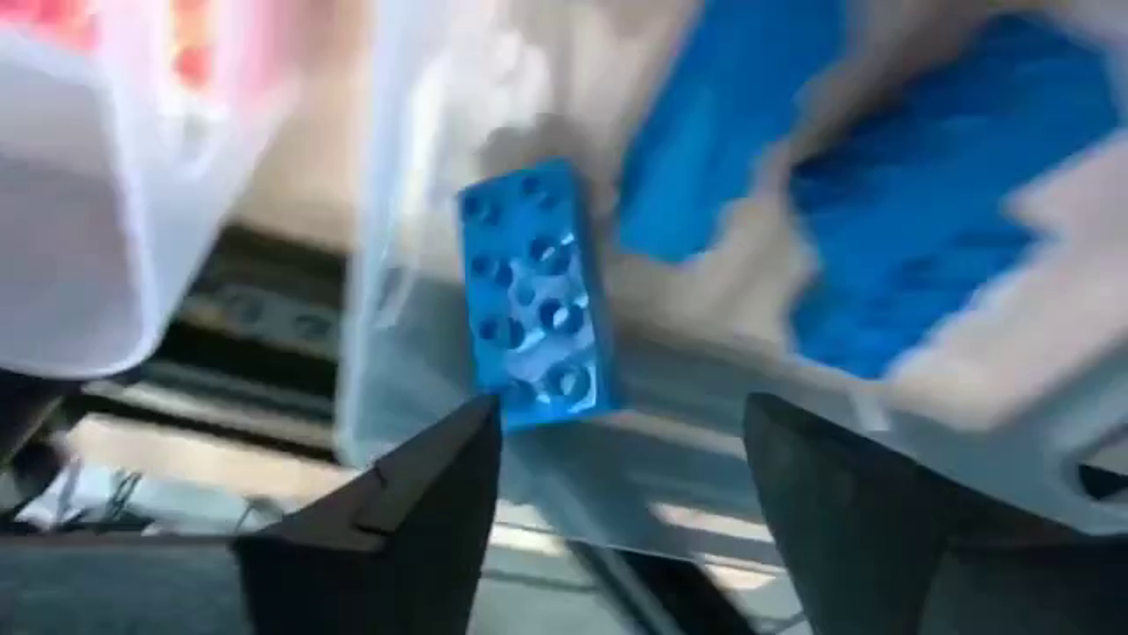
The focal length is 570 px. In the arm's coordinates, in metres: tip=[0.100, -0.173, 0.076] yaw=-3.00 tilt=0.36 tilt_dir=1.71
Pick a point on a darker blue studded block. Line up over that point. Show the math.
Darker blue studded block: at (533, 291)
Where the gripper would land: (603, 205)
Offset right in the image ≈ -0.019 m
Offset up in the image ≈ -0.001 m
Image right, in the arm's axes = (cos(yaw), sin(yaw)) = (cos(-3.00), sin(-3.00)) = (-0.990, -0.141)
Image up, in the arm's axes = (-sin(yaw), cos(yaw)) = (0.141, -0.990)
Move = offset right · image right + offset up · image up = -0.019 · (-0.990, -0.141) + (-0.001) · (0.141, -0.990) = (0.019, 0.004) m
Target = tip + move = (0.100, -0.173) + (0.019, 0.004) = (0.119, -0.169) m
Length of the move = √(0.019² + 0.004²) = 0.019 m
Lined up before moving (within 0.02 m)? 0.019 < 0.02, so yes
